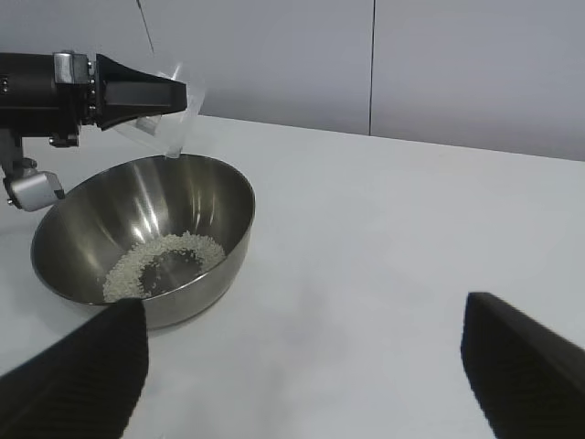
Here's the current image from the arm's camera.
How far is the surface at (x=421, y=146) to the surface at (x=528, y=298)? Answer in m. Looks like 0.305 m.
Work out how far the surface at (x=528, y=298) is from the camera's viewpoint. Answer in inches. Looks like 18.7 in.
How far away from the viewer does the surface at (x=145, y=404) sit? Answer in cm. 39.8 cm from the camera.
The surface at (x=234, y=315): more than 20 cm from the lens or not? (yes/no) yes
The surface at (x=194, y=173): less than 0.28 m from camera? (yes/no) no
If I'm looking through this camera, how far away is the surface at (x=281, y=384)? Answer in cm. That's 40.8 cm.
